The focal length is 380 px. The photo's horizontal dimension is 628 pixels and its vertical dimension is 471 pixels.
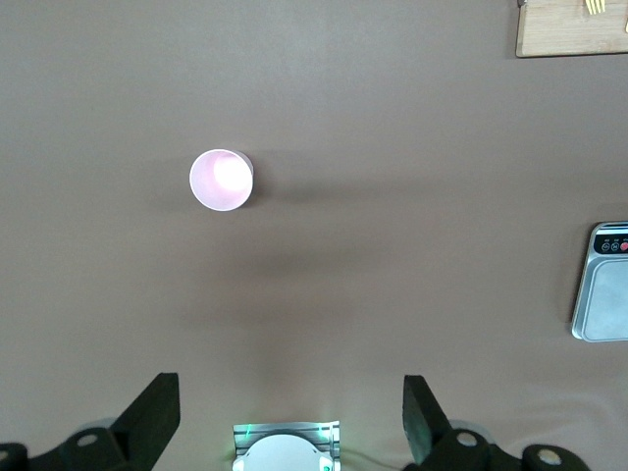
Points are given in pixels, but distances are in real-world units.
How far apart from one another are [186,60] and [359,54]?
22.7 centimetres

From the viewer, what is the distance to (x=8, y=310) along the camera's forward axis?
0.613 metres

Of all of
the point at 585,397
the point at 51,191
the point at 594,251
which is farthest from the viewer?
the point at 585,397

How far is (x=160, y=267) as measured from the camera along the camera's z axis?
59.7 centimetres

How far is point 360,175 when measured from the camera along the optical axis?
55.6cm

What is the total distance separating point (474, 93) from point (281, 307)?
43.1 cm

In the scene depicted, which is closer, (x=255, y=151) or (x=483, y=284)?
(x=255, y=151)

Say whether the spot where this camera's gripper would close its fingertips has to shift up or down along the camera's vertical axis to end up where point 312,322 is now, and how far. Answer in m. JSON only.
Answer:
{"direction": "down", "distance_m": 0.076}

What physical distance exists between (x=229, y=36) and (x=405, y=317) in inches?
19.59

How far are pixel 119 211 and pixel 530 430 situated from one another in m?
0.845

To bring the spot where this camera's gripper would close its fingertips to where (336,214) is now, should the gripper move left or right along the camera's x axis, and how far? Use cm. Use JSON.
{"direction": "right", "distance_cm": 3.9}

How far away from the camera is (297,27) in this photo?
19.17 inches

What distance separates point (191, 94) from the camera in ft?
1.677

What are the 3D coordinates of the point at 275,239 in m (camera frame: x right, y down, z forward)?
(-0.064, 0.000, 0.587)

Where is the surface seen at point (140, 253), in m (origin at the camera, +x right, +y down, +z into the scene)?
(-0.273, 0.022, 0.588)

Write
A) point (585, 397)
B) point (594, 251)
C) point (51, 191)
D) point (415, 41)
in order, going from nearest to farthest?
point (415, 41)
point (51, 191)
point (594, 251)
point (585, 397)

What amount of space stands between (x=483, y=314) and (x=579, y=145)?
0.978ft

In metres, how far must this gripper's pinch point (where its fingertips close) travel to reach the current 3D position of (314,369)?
0.535

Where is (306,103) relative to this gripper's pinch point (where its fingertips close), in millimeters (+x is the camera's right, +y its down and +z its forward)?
(-4, -249, 355)

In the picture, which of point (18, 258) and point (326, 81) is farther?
point (18, 258)

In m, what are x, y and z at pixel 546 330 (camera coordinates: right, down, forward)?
(0.400, 0.158, 0.659)

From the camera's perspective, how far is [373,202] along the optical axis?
57.1 centimetres

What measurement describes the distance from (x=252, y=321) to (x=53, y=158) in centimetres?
38.0

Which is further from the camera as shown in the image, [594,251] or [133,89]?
[594,251]

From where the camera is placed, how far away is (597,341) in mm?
657

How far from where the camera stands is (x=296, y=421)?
28.12 inches

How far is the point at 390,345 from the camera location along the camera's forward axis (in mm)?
660
